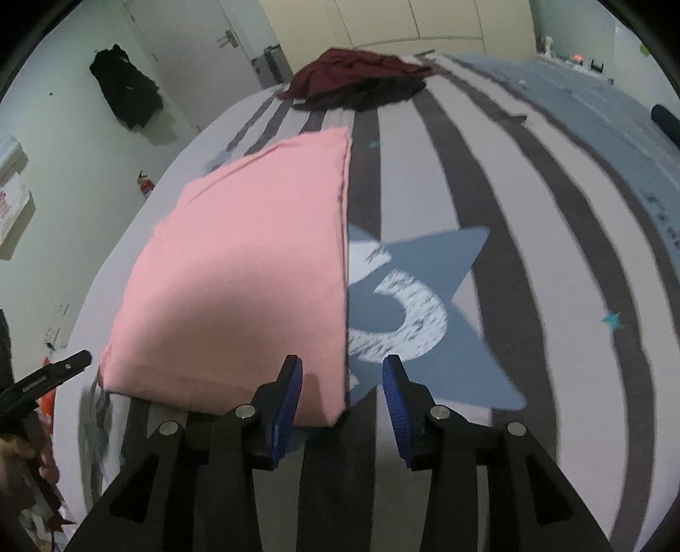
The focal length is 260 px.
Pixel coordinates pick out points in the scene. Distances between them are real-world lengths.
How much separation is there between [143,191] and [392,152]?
204.3 cm

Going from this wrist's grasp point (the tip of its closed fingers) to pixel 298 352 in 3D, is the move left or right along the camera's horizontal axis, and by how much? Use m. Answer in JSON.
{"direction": "left", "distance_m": 0.026}

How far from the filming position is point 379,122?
0.314 metres

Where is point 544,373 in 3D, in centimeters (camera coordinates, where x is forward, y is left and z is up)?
(10.6, -11.0, -4.2)

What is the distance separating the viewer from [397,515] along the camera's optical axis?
94 millimetres

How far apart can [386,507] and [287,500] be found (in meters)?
0.055

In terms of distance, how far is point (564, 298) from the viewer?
0.122 m

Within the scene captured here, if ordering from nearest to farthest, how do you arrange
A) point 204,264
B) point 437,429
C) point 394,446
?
1. point 437,429
2. point 394,446
3. point 204,264

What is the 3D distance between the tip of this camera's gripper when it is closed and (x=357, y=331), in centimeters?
3.3

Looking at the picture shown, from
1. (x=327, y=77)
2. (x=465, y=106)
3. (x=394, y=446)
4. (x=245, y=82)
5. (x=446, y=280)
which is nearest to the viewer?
(x=394, y=446)

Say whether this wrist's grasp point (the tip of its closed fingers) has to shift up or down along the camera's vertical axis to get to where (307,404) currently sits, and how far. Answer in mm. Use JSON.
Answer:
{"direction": "down", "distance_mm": 23}

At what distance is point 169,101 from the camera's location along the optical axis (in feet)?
4.919

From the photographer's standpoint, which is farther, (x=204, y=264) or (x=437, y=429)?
(x=204, y=264)

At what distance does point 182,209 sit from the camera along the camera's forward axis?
31.8 cm

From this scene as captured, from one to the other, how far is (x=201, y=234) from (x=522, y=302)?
0.992ft

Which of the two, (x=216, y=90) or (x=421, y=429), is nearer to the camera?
(x=421, y=429)

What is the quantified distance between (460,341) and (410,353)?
0.096ft

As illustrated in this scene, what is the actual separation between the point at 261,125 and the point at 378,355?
57.2 cm

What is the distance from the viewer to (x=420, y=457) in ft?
0.211

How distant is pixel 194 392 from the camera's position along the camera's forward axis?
15.6 centimetres

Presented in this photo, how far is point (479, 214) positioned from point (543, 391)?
135 mm

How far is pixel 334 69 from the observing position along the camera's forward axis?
16.10 inches

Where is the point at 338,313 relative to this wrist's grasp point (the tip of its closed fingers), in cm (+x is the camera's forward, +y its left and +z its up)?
(3.2, 0.3, 2.6)

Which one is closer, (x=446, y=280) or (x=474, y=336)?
(x=474, y=336)

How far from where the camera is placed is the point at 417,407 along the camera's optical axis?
0.082 m

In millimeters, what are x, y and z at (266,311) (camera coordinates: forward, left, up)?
(175, 51, -11)

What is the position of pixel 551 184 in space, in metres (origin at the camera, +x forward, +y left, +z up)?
(0.169, -0.195, 0.102)
